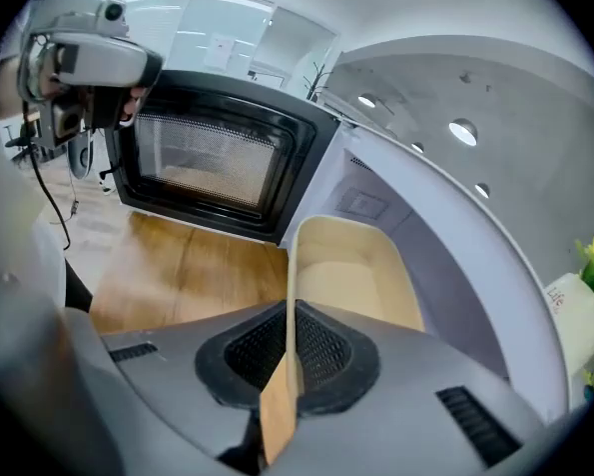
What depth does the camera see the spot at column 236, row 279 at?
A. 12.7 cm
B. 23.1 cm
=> B. 23.1 cm
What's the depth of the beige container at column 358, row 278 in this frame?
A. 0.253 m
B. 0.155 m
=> B. 0.155 m
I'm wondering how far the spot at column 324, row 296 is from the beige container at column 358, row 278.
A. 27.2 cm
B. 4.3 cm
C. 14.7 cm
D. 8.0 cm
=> B. 4.3 cm
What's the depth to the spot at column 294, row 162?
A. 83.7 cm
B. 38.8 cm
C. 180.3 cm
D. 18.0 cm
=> D. 18.0 cm
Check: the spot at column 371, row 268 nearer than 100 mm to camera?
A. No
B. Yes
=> A. No
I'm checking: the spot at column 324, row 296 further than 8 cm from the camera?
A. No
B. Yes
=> B. Yes
